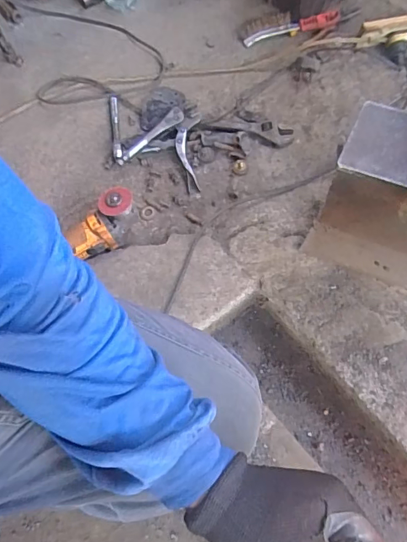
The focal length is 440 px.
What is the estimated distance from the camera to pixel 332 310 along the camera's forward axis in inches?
28.57

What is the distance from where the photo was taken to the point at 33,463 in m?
0.383

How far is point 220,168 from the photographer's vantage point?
91.1cm

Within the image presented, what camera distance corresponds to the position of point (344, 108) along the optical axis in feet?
3.143

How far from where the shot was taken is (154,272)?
81.5 centimetres

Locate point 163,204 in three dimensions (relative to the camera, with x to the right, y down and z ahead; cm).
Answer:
(-7.5, -12.9, 89.2)

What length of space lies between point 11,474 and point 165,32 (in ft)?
3.460

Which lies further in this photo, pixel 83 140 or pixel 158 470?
pixel 83 140

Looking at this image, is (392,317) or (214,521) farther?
(392,317)

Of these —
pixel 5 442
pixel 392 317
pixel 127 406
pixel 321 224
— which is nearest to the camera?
pixel 127 406

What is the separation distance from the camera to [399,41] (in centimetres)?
99.8

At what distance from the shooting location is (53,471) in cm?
38.6

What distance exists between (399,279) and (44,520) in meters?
0.742

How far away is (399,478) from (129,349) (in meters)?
0.599

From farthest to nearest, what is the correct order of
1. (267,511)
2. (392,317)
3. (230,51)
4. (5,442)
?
(230,51) > (392,317) > (5,442) > (267,511)

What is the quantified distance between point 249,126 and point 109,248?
397mm

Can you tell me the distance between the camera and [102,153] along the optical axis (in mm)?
969

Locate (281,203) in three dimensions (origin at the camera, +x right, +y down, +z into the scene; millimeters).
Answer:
(158, -129, 853)

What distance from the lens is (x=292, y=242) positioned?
80.3cm

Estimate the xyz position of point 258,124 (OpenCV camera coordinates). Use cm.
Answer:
(12.3, -31.1, 94.6)

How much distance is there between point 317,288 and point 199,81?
0.586 metres

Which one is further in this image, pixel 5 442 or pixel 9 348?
pixel 5 442

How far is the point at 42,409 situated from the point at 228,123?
78.0 cm
